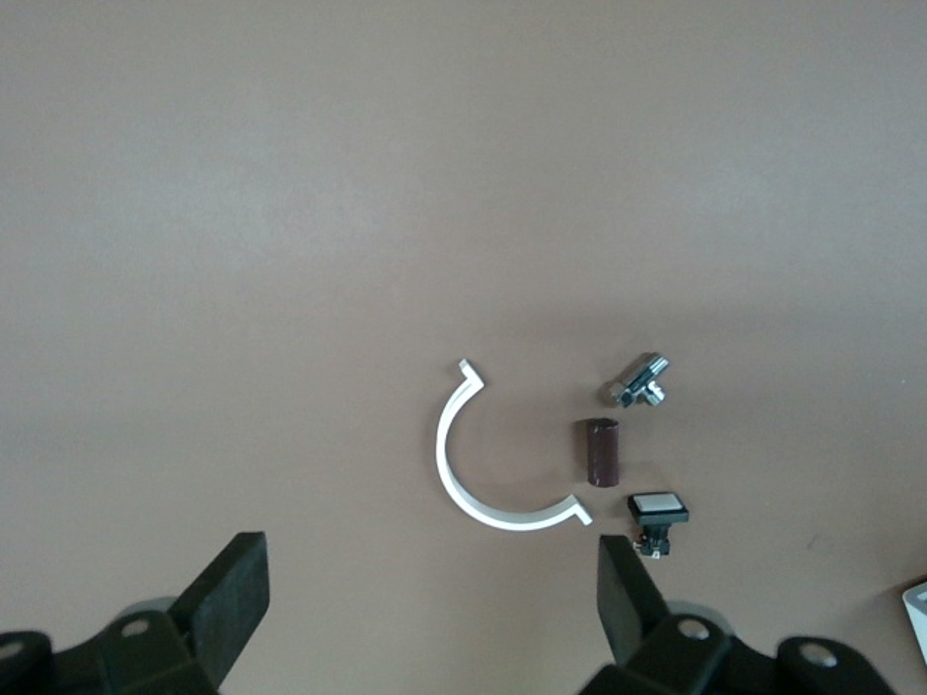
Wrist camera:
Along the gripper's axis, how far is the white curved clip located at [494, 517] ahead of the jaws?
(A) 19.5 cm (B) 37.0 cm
B
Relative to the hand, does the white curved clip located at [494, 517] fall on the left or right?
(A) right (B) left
A
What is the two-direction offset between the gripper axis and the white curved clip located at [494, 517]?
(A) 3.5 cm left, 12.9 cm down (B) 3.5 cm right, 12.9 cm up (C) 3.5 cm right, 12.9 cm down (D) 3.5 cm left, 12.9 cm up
C
